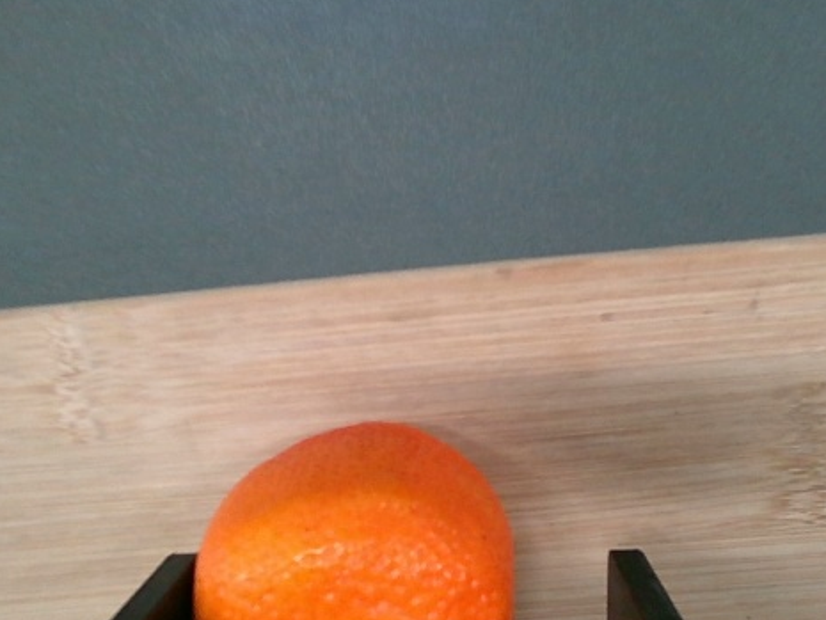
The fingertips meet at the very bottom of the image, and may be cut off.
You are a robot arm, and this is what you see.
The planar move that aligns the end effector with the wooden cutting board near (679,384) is 6.6 centimeters right and 5.0 centimeters up.
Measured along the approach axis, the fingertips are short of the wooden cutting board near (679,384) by 0.9 centimeters.
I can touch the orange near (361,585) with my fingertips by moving 0.5 centimeters left, 2.3 centimeters up and 4.4 centimeters back.
